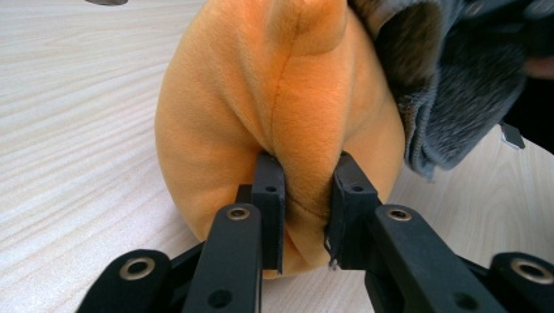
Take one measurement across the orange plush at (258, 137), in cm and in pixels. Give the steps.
Real span ≈ 10.2 cm
Endpoints: (156, 137), (404, 137)
Span in the image = 404 − 156 = 248 px
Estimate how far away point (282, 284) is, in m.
0.147
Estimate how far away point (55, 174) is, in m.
0.157
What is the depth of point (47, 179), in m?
0.154
